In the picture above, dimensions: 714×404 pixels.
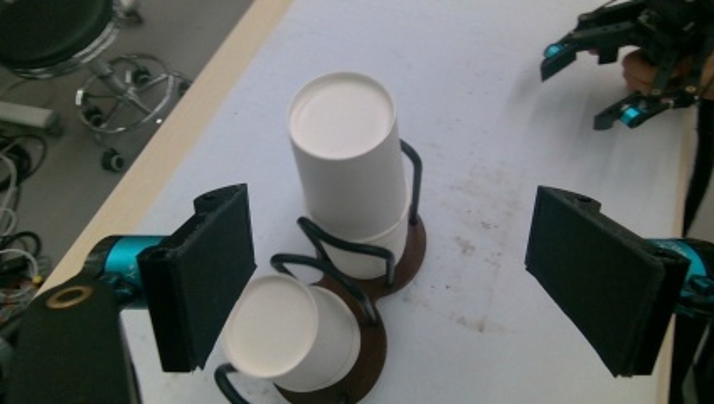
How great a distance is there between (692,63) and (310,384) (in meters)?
0.400

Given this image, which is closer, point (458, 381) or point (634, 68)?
point (458, 381)

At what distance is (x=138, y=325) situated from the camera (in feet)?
1.141

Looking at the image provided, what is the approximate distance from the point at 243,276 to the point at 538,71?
0.455 meters

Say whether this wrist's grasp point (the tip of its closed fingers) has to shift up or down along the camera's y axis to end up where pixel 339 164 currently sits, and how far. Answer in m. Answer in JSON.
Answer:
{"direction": "up", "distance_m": 0.026}

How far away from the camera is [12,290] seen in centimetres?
107.2

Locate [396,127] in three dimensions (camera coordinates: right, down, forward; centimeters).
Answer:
(2.1, -3.9, 19.2)

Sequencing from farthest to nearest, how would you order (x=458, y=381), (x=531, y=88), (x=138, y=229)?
(x=531, y=88)
(x=138, y=229)
(x=458, y=381)

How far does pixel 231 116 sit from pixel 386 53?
0.210 metres

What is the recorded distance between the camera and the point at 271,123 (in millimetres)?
434

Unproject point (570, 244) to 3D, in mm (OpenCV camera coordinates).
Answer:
(50, 10, 86)

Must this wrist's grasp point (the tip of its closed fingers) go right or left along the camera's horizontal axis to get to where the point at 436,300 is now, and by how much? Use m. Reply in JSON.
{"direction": "right", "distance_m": 0.063}

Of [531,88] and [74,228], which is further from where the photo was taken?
[74,228]

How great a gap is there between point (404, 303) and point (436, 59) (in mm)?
301

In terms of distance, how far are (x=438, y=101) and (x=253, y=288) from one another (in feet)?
1.043

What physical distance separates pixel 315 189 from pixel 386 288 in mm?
159

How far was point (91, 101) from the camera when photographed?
1288mm

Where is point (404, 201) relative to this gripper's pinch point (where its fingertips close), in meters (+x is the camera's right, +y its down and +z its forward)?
(0.023, -0.008, 0.139)

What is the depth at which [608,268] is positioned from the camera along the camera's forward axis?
7.5 centimetres

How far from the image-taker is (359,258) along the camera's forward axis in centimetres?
28.7

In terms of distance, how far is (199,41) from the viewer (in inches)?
55.67

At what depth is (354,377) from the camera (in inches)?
11.94

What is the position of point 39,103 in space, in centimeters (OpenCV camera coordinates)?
(-121.1, -37.6, 138.2)

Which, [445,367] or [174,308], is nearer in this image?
[174,308]

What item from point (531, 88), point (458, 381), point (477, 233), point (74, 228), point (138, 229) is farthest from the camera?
point (74, 228)

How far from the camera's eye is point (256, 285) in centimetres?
20.4

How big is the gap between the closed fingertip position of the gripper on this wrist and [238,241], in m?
0.045
